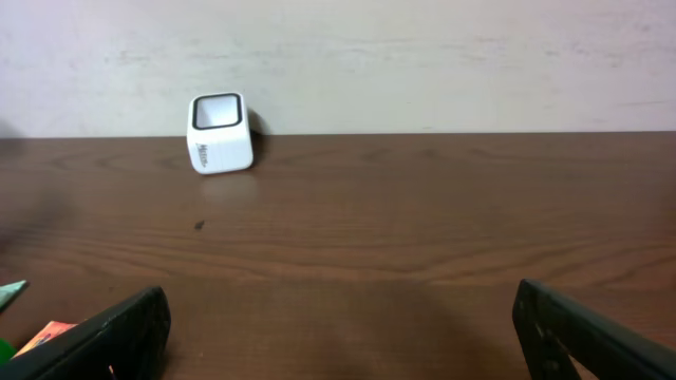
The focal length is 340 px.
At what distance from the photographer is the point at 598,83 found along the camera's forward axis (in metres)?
0.515

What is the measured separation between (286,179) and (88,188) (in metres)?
0.286

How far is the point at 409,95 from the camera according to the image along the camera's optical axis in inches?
21.73

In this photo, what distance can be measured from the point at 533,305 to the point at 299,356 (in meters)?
0.207

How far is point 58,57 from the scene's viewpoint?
22.77 inches

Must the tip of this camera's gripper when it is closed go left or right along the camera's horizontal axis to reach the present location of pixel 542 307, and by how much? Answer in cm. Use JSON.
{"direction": "right", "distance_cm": 5.1}

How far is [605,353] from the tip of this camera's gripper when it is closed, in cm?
6.0

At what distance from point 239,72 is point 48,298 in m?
0.397

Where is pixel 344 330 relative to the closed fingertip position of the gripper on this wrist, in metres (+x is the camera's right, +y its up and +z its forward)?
(0.008, -0.077, 0.175)

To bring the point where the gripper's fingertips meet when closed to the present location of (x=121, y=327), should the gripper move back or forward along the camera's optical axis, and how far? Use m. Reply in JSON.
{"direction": "back", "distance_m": 0.019}

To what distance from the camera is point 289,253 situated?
34.9 cm

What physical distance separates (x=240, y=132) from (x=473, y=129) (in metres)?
0.377

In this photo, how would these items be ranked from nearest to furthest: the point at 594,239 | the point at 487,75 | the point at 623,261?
the point at 623,261
the point at 594,239
the point at 487,75

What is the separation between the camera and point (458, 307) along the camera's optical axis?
0.283 meters

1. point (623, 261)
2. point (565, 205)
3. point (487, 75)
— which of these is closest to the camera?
point (623, 261)

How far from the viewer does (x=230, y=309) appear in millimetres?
293

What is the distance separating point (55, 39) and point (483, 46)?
68.7 centimetres

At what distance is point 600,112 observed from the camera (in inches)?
21.21

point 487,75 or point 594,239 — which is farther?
point 487,75

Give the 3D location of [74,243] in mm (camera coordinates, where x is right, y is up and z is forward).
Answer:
(-291, -61, 379)

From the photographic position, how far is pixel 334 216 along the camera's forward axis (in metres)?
0.398

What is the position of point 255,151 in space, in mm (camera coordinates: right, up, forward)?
(-130, 61, 559)

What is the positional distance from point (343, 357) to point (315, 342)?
2.5 cm

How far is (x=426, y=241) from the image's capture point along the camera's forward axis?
35.6cm

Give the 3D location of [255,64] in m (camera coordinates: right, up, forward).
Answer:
(-0.129, 0.200, 0.551)

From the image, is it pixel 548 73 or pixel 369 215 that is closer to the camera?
pixel 369 215

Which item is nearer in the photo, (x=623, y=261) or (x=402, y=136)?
(x=623, y=261)
